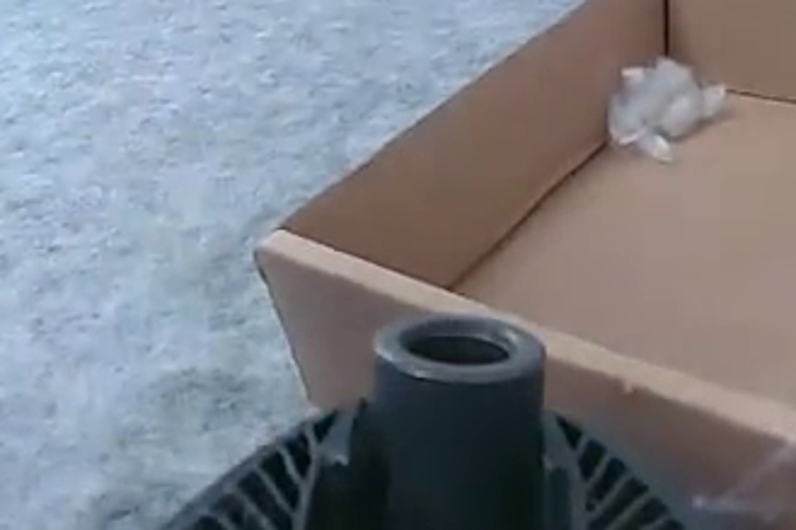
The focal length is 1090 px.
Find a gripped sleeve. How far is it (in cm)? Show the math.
Location: (453, 494)
Edge pixels: (385, 496), (543, 496)
Size in pixels = 543 - 385 = 158 px
Real size: about 1.7 cm
Distance = focal length * real size / size in pixels = 1090 * 1.7 / 158 = 11.7 cm
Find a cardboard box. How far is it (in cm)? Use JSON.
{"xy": [514, 153], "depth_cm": 25.1}
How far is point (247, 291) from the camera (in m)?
0.258
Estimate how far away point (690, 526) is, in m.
0.097
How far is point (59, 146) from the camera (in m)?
0.341
